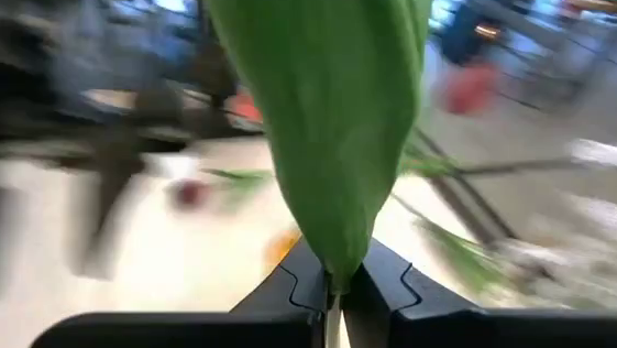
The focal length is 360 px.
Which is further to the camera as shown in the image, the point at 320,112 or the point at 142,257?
the point at 142,257

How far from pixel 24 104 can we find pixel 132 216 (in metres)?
0.334

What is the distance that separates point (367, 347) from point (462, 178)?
88.74 inches

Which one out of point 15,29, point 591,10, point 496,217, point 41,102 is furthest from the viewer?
point 591,10

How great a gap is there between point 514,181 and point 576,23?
71.07 inches

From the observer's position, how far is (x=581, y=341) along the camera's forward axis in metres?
0.035

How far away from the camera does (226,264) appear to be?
18.58 inches

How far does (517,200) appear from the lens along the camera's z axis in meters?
2.056

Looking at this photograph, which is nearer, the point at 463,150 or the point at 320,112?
the point at 320,112

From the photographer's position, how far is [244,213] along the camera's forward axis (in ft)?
1.787

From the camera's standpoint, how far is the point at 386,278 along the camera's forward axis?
70 mm

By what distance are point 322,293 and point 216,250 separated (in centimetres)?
44.8

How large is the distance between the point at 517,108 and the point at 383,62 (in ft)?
11.383

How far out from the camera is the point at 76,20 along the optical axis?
248 millimetres

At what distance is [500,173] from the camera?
224.3cm

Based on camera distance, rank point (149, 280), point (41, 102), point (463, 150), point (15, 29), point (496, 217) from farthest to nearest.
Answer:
point (463, 150)
point (496, 217)
point (149, 280)
point (41, 102)
point (15, 29)

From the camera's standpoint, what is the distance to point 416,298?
0.061 metres

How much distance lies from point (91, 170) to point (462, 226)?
21.97 inches

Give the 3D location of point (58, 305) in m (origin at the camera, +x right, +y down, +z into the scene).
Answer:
(-0.282, 0.149, 0.394)

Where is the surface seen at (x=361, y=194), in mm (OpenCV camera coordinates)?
(11, 4, 75)

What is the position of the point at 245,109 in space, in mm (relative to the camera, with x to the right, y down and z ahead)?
(-116, -119, 662)

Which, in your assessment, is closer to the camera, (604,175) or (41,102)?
(41,102)

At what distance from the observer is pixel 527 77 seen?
3288 mm
